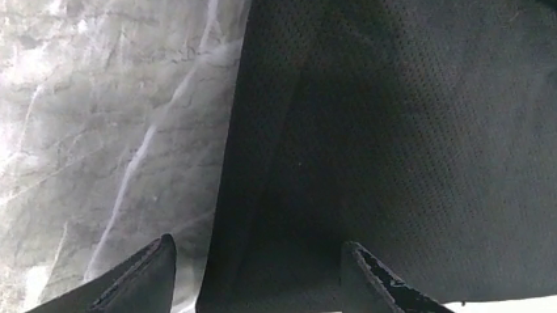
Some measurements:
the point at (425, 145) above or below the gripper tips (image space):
above
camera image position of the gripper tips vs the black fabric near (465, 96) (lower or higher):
lower
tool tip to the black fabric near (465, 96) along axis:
3.9 cm
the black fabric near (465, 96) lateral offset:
right: 6.2 cm
